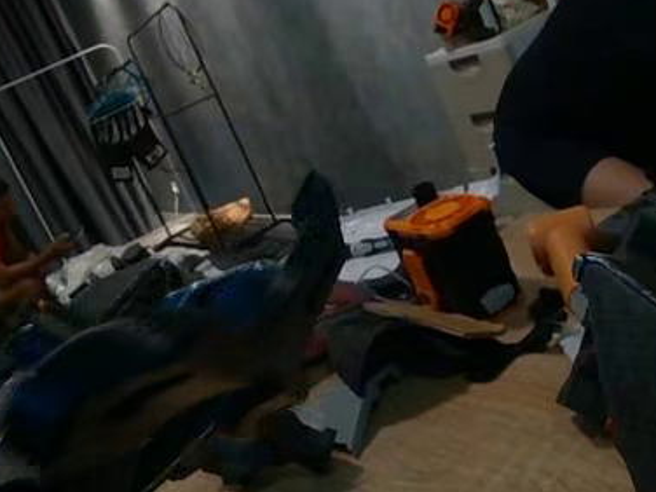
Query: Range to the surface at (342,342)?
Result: 52 cm.
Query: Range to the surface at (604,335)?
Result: 10 cm.
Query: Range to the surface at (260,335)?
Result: 9 cm.
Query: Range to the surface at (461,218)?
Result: 52 cm.
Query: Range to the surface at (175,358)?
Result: 8 cm.
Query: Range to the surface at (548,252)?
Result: 56 cm.
